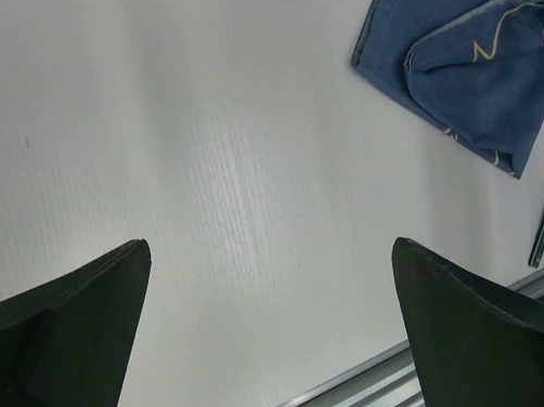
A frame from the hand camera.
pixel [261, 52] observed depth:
34 centimeters.
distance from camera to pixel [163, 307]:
33 centimeters.
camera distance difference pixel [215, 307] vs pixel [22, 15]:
9 centimeters.
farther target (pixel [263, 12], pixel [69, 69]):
Pixel [263, 12].
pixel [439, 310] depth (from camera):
11 centimeters.
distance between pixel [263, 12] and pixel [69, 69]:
15 centimeters.
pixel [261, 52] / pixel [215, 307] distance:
21 centimeters.
